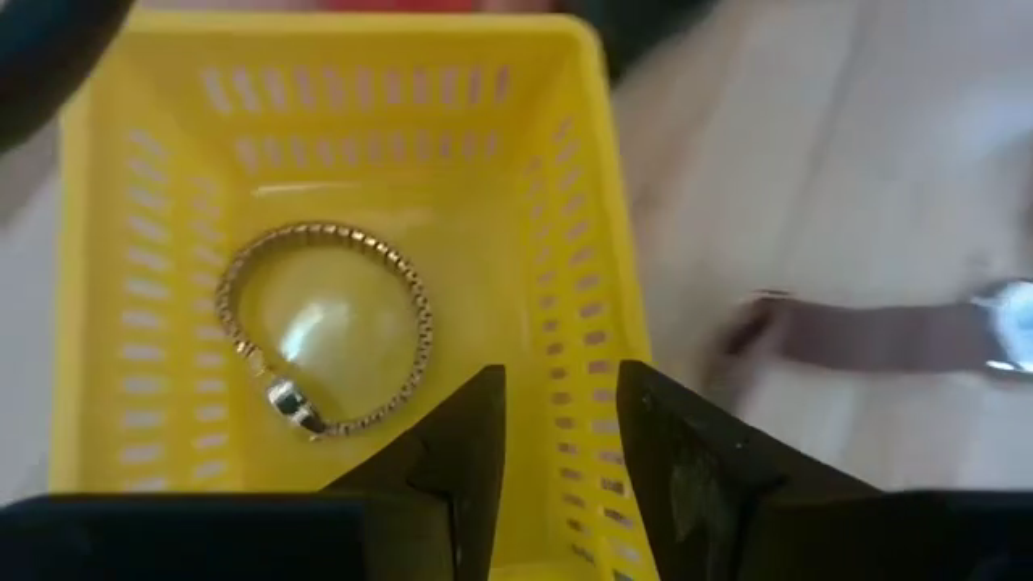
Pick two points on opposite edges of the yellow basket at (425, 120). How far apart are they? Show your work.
Real span ~ 11.5 cm
Opposite edges: (60, 293), (638, 298)
Span in pixels = sqrt((638 - 60)**2 + (298 - 293)**2) = 578 px
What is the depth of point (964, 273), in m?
0.201
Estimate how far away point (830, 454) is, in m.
0.177
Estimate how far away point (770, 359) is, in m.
0.180
